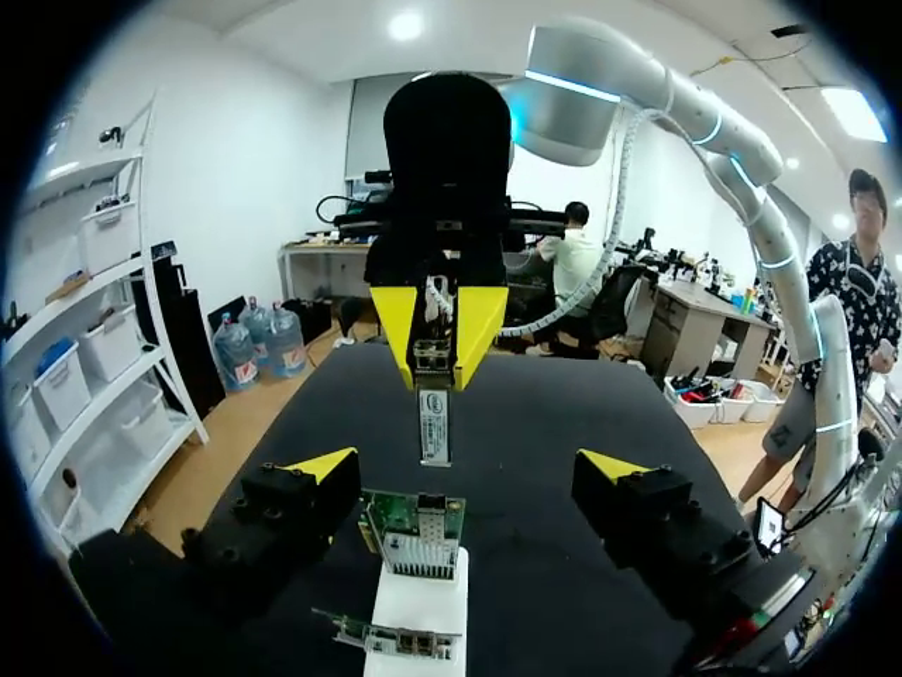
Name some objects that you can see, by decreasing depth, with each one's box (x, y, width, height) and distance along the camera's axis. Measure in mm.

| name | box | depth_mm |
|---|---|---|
| grey desk | [279, 243, 90, 57] | 2761 |
| black office chair | [551, 265, 99, 95] | 1741 |
| grey desk | [641, 282, 134, 96] | 1462 |
| white storage bin | [664, 377, 52, 52] | 1398 |
| green circuit board | [361, 489, 104, 51] | 153 |

